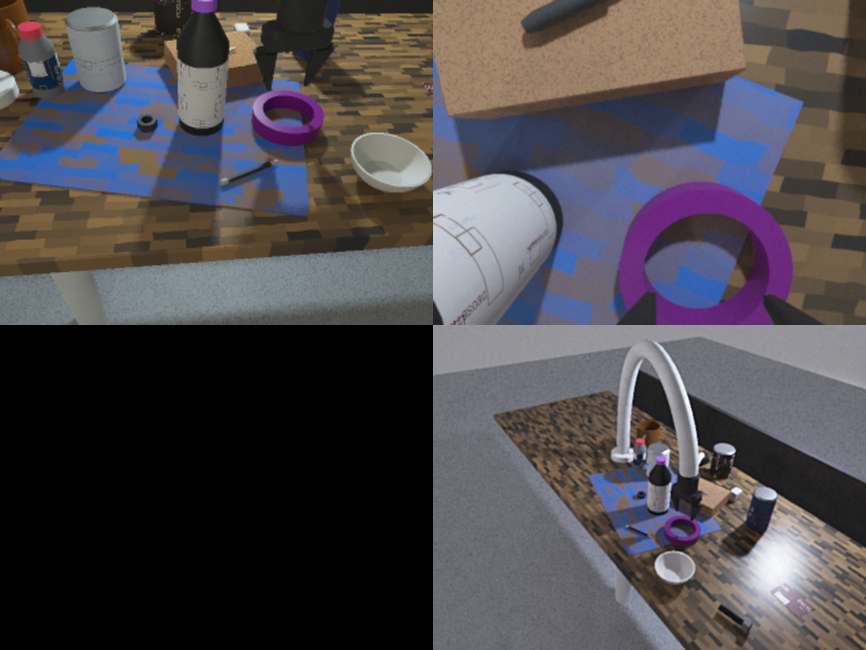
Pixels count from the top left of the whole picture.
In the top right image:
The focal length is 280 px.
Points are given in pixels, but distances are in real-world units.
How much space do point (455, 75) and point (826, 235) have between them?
0.24m

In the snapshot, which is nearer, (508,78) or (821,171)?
(508,78)

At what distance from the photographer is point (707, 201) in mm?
163

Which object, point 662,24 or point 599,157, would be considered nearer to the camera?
point 662,24

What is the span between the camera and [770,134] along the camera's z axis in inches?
7.19

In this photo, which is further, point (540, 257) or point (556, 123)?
point (556, 123)

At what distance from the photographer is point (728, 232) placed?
0.625 feet

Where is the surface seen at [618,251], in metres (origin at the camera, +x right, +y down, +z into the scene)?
(-0.021, 0.061, 0.192)

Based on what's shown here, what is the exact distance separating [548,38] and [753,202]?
0.461ft

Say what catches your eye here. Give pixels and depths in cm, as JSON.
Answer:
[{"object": "plug", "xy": [556, 13], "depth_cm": 12.9}]

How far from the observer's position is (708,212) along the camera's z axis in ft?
0.54

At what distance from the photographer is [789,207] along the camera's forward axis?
19.1 centimetres

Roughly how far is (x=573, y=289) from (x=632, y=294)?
1.99 inches

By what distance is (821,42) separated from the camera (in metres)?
0.18

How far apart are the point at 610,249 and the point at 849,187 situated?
166 mm

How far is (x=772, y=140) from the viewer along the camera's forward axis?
0.18 metres

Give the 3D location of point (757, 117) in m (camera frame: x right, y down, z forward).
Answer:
(0.069, -0.029, 0.181)

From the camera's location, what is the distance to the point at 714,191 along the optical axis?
0.16 meters
